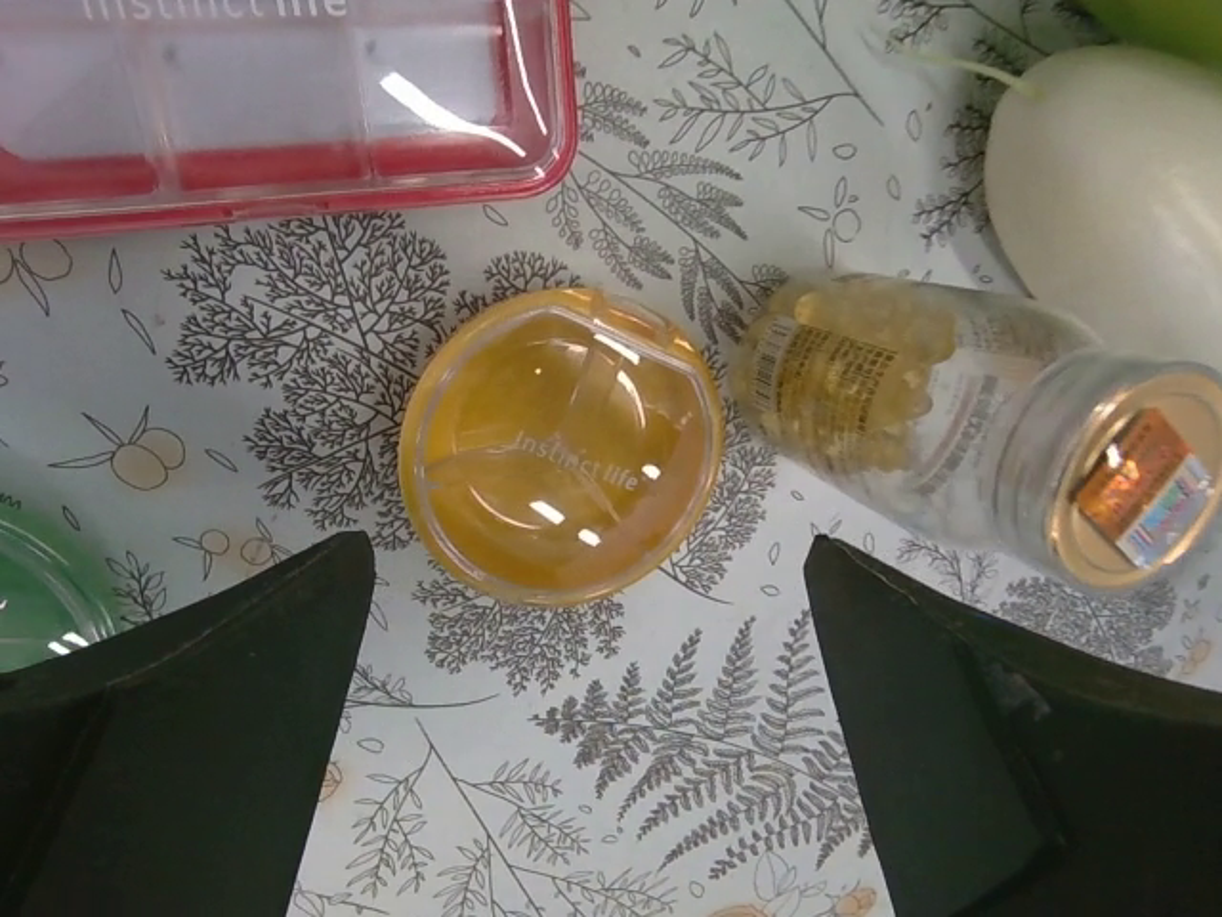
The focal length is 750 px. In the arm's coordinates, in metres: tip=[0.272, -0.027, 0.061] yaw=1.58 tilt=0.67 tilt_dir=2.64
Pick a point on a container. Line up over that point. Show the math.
Container: at (562, 447)
Spot straight below the gripper: (541, 501)
Error right in the picture ≈ 0.004 m
Error up in the picture ≈ 0.014 m
Picture right, in the arm's axes = (cos(yaw), sin(yaw)) = (cos(1.58), sin(1.58)) = (-0.009, 1.000)
Picture up, in the arm's axes = (-sin(yaw), cos(yaw)) = (-1.000, -0.009)
Move = error right × picture right + error up × picture up = 0.004 × (-0.009, 1.000) + 0.014 × (-1.000, -0.009) = (-0.014, 0.004) m
Target = tip + move = (0.272, -0.027) + (-0.014, 0.004) = (0.258, -0.023) m
Length of the move = √((-0.014)² + 0.004²) = 0.015 m
Lined up already (within 0.02 m)? 0.015 < 0.02, so yes
